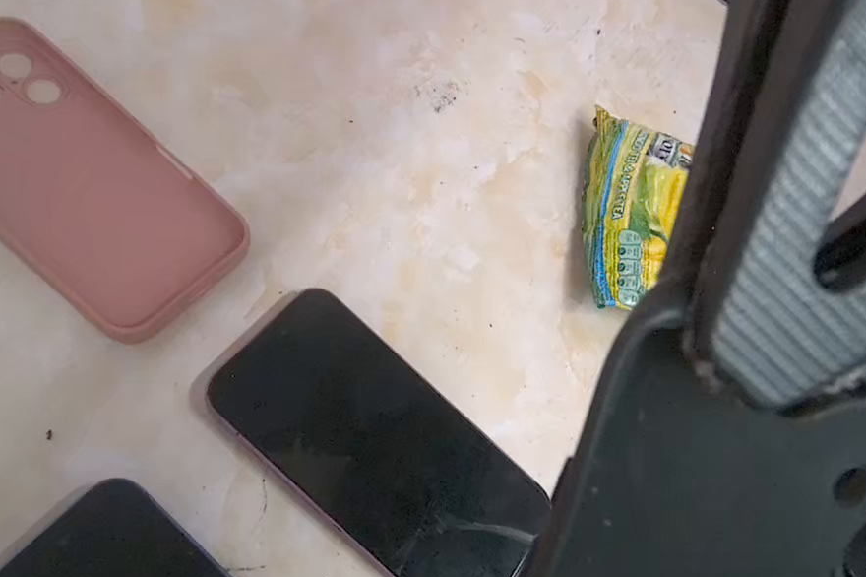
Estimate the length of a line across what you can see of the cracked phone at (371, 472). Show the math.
Actual span ≈ 6.9 cm
Edges: (329, 519), (442, 396)
Span in the image = √((442 − 329)² + (519 − 396)²) = 167 px
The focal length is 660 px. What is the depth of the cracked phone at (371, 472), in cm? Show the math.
Depth = focal length × actual span / span in the image = 660 × 6.9 / 167 = 27.3 cm
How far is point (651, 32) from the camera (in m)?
0.469
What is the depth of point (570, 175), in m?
0.389
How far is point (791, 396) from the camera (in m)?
0.081
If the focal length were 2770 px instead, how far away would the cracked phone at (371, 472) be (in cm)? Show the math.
Depth = focal length × actual span / span in the image = 2770 × 6.9 / 167 = 114.4 cm
